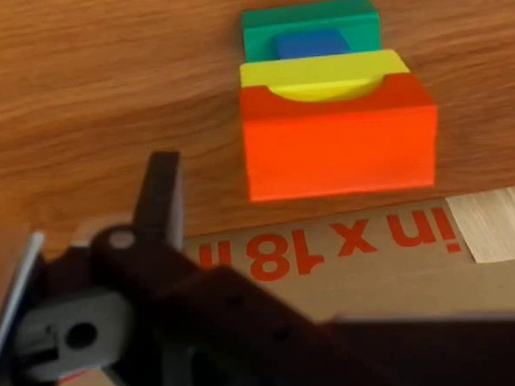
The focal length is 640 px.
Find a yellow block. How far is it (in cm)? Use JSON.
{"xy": [322, 79], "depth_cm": 22.8}
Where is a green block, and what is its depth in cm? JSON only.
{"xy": [349, 15], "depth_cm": 27.9}
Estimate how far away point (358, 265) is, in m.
0.35
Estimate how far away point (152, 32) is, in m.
0.31
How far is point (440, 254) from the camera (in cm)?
34.6
